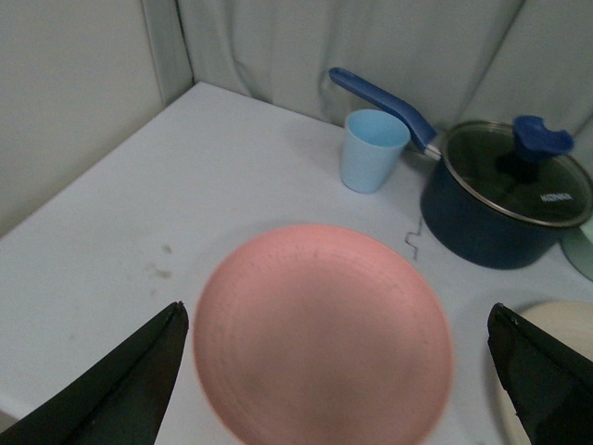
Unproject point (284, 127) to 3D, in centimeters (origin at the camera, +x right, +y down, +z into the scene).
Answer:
(-1.8, -15.3, 56.2)

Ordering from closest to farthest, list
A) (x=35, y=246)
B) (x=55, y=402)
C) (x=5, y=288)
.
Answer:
(x=55, y=402) < (x=5, y=288) < (x=35, y=246)

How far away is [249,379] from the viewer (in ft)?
1.017

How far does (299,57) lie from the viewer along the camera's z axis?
499 millimetres

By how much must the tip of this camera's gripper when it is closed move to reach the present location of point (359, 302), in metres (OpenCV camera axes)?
(0.054, 0.054, 0.274)

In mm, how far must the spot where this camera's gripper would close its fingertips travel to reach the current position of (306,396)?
239

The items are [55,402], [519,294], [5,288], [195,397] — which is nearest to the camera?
[55,402]

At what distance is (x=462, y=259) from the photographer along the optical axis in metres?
0.437

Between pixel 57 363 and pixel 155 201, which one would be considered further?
pixel 155 201

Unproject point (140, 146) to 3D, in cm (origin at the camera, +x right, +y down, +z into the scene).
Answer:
(-21.3, -11.0, 50.2)

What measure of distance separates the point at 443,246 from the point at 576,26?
0.256 metres

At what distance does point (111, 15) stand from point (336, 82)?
0.281 metres

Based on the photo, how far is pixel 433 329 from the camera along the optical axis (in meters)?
0.348

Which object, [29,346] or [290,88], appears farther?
[290,88]

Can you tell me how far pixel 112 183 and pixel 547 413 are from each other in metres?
0.478

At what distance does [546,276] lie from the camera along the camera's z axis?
17.02 inches

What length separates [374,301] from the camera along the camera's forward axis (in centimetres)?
37.9

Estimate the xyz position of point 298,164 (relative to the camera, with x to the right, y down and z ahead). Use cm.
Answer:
(0.3, -8.7, 51.2)

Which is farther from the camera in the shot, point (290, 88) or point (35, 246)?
point (290, 88)

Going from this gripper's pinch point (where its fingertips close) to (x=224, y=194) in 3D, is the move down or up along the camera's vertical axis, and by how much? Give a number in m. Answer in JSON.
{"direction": "up", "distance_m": 0.063}

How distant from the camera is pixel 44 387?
0.971ft

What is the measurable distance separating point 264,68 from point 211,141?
0.450 ft

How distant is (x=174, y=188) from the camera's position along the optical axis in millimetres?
459

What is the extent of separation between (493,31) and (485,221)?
20.7 centimetres

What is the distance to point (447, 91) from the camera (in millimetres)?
460

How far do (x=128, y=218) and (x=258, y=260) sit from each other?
16.4 cm

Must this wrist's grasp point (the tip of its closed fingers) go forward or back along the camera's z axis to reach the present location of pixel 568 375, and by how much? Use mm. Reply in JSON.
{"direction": "back", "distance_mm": 28}
